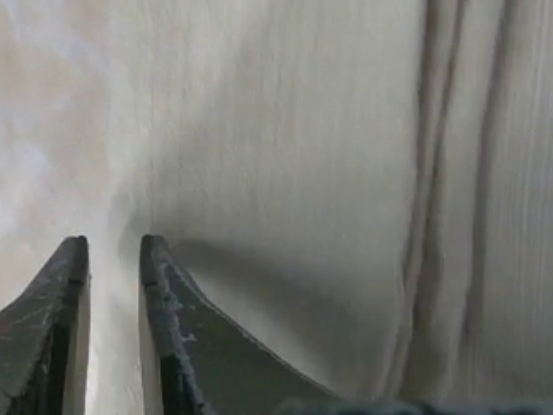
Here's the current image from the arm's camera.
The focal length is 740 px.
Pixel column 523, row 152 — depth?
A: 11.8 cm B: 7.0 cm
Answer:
A
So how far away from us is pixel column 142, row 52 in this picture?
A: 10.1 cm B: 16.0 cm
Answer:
B
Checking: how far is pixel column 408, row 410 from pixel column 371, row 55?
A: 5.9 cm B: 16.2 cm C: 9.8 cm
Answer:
C
